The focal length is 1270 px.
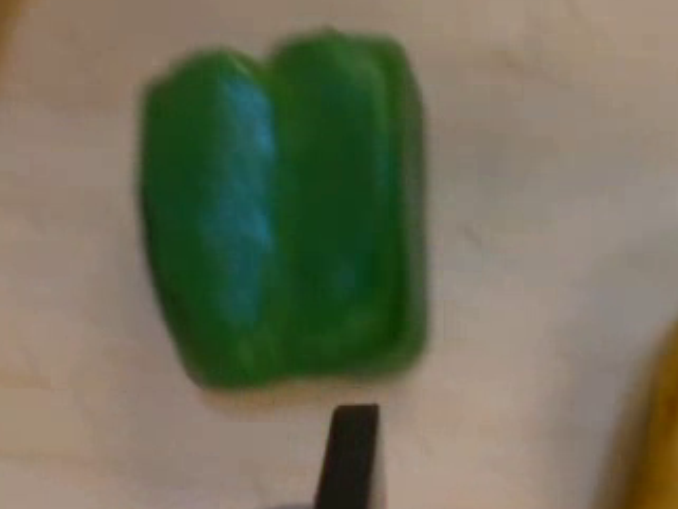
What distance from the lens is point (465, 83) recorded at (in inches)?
13.93

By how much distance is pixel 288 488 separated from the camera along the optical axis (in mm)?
343

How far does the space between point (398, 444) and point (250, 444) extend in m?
0.040

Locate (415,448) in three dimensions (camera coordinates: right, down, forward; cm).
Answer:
(2.0, 5.1, 33.8)

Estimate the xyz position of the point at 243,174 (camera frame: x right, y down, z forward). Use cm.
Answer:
(-2.1, -1.8, 29.0)

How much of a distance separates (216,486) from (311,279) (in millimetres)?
84

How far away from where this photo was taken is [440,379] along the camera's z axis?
0.340m

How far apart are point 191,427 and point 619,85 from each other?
0.491 feet

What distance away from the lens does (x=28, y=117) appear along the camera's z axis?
37.9 cm

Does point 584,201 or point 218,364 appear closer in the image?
point 218,364

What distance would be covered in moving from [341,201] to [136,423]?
103 mm

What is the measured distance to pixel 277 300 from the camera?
29.1 cm

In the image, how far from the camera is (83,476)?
35.5 cm

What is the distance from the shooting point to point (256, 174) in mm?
291

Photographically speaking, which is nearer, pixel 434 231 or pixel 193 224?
pixel 193 224

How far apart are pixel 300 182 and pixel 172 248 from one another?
0.033 meters

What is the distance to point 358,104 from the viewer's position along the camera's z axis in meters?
0.291

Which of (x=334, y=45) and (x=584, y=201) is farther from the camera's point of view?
(x=584, y=201)

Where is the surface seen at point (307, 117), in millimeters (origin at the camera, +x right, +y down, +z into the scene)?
(-7, -32, 293)

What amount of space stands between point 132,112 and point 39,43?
3.7 centimetres

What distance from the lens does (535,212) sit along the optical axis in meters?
0.343
